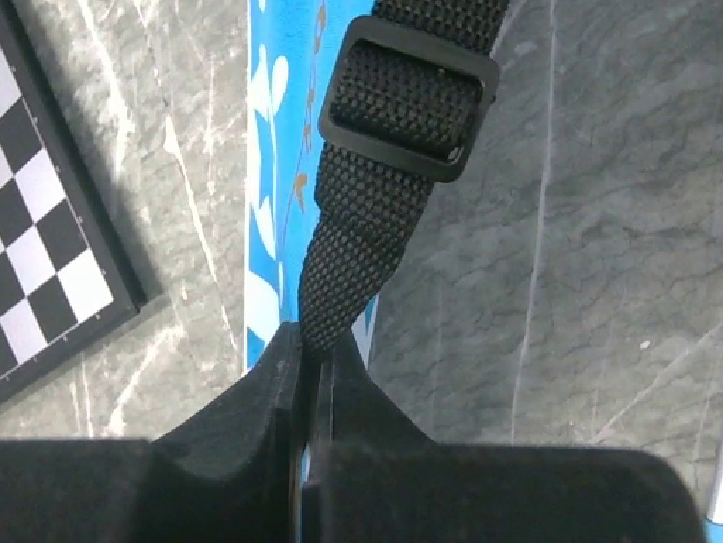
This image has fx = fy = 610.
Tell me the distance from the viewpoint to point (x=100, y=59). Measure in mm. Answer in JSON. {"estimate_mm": 369}
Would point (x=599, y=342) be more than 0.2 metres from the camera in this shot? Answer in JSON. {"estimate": true}
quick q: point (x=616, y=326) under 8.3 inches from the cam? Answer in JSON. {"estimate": false}
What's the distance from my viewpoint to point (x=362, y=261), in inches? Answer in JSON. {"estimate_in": 4.7}
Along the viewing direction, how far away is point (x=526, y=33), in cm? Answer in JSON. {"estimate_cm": 26.5}
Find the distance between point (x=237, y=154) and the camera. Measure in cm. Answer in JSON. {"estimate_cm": 33.6}
